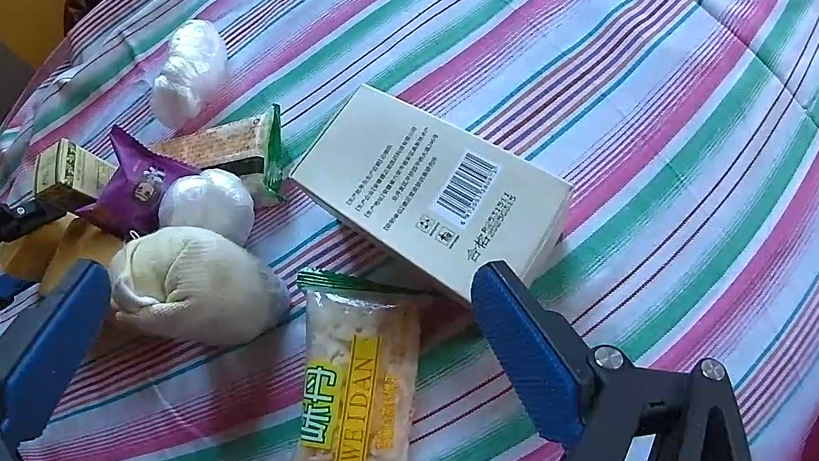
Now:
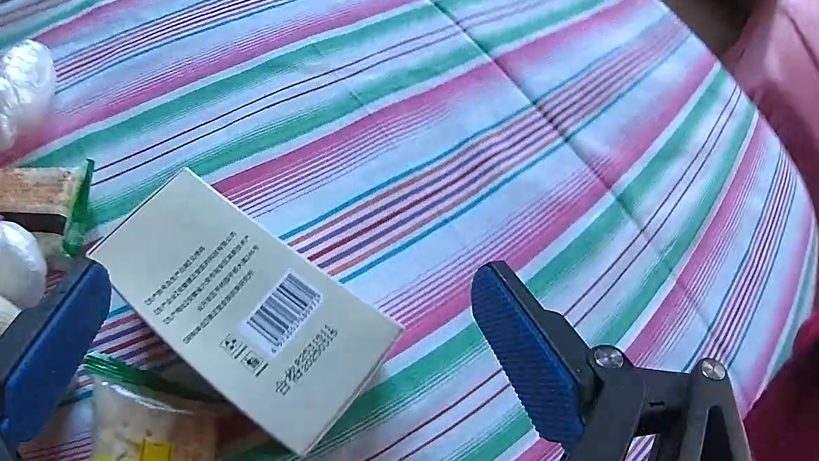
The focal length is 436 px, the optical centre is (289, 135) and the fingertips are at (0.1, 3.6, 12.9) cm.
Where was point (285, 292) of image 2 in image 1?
[466, 169]
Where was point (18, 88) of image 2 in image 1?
[193, 62]
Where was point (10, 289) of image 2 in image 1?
[222, 224]
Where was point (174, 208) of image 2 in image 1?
[358, 118]
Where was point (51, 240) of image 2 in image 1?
[253, 179]
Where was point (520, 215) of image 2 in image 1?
[668, 81]
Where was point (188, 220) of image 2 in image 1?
[372, 124]
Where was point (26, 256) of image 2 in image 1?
[233, 193]
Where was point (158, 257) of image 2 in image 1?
[352, 163]
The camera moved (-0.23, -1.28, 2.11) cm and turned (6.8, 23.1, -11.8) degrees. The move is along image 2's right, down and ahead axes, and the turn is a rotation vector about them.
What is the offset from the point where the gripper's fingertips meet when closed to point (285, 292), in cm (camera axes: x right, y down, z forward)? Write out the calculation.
Same point in image 1: (466, 169)
Lens distortion: small
With the camera's turn undone = (466, 169) rotated by (-6.8, -23.1, 11.8) degrees = (269, 234)
Disparity in y = 234 - 292 = -58 px
Pixels from centre = 234 - 135 = 99 px
Depth = (focal length * move down - pixels from centre * move ahead) / disparity = (436 * (-1.28) - 99 * 2.11) / (-58) = (-558.08 - 208.89) / (-58) = -766.97 / (-58) = 13.2 cm
Right of the camera ~ -0.1 cm
Down from the camera ~ 5.0 cm
Offset = (right, down, depth) - fingertips = (-0.1, 5.0, 13.2) - (0.1, 3.6, 12.9) = (-0.2, 1.4, 0.3) cm
Between the fingers? maybe
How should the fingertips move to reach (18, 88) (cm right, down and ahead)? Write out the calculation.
Same point in image 1: (193, 62)
Lens distortion: too large to triangulate
Estimated depth ~ 21.2 cm
Right of the camera ~ -15.5 cm
Down from the camera ~ -2.6 cm
Offset = (right, down, depth) - fingertips = (-15.5, -2.6, 21.2) - (0.1, 3.6, 12.9) = (-15.6, -6.2, 8.3) cm
Between the fingers? no
